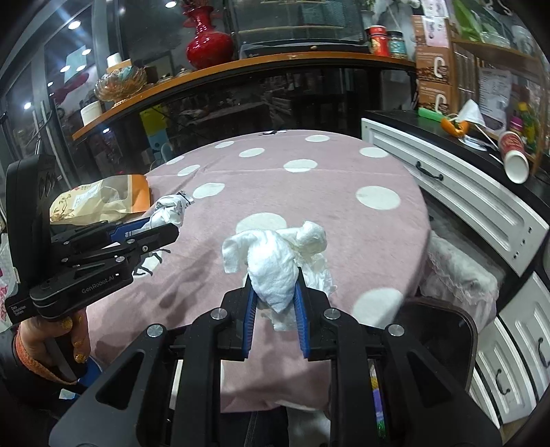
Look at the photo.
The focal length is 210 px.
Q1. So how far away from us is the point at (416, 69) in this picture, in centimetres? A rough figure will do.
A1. 56 centimeters.

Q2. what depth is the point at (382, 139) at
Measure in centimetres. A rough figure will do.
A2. 66 centimeters.

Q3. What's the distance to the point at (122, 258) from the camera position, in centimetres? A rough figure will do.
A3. 11 centimeters.

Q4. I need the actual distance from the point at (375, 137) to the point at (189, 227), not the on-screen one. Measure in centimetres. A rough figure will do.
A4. 73 centimeters.

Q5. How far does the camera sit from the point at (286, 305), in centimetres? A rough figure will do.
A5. 11 centimeters.

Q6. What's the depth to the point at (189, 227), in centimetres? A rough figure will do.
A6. 32 centimeters.

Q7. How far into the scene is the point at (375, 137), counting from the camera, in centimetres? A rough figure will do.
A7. 70 centimeters.

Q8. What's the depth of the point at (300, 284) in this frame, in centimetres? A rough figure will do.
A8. 10 centimeters.

